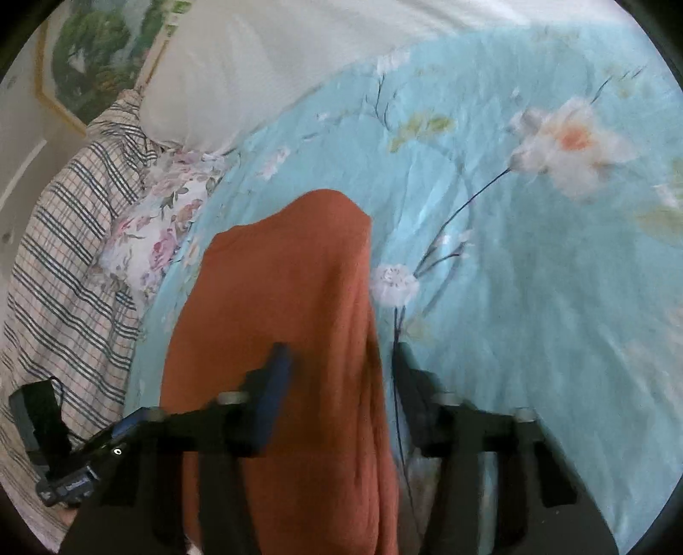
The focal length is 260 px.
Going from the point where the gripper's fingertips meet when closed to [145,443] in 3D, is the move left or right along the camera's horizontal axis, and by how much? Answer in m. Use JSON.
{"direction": "left", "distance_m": 0.060}

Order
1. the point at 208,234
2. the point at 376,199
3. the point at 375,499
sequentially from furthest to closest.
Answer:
the point at 208,234
the point at 376,199
the point at 375,499

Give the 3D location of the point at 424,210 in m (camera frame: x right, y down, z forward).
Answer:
(0.061, -0.056, 0.182)

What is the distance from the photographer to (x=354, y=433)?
10.2 centimetres

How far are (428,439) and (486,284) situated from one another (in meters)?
0.10

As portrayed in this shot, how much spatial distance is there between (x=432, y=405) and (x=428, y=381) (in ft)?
0.04

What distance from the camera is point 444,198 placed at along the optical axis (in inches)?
6.94

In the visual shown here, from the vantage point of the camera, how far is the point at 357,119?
282mm

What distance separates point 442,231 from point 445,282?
3.9cm

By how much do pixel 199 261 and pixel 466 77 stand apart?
0.47m

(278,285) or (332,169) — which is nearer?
(278,285)

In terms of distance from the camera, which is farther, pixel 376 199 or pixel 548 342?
pixel 376 199

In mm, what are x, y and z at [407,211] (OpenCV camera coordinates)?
(50, -57, 191)

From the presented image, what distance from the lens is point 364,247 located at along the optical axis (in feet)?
0.49

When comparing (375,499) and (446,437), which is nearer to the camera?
(446,437)

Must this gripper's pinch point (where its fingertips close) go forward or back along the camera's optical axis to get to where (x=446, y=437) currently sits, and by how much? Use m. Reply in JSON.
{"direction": "back", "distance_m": 0.066}

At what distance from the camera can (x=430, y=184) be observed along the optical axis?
0.19 m

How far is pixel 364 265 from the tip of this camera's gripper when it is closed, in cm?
5.2

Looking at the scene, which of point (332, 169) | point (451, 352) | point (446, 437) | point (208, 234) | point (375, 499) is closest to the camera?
point (446, 437)

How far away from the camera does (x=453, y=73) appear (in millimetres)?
220

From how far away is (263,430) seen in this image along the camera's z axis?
72 millimetres

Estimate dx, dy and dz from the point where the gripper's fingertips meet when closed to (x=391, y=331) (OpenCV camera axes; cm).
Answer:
(2.9, -1.0, 2.5)

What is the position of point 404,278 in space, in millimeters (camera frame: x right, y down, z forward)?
(41, -5, 166)

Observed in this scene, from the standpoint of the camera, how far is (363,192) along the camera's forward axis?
228 mm

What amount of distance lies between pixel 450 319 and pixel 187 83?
2.109 ft

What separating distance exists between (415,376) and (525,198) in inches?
5.26

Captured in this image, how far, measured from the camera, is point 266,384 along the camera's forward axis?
0.09 meters
